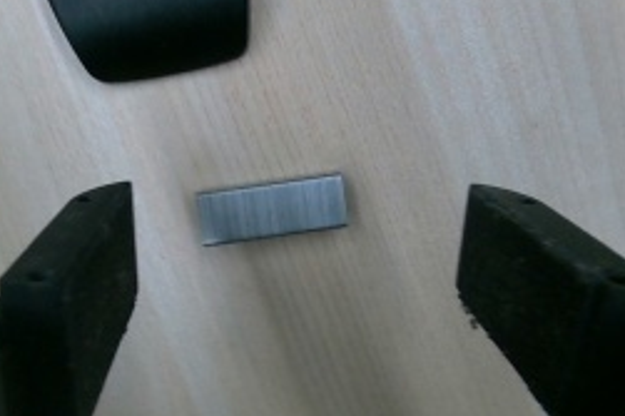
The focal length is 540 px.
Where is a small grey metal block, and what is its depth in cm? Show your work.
Pixel: (267, 210)
Edge pixels: (199, 220), (345, 199)
Apparent span = √((345 - 199)² + (220 - 199)²) = 148 px
Physical span ≈ 3.4 cm
Distance = focal length · physical span / apparent span = 540 · 3.4 / 148 = 12.4 cm
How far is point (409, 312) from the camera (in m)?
0.136
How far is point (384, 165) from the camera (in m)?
0.133
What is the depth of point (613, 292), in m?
0.065
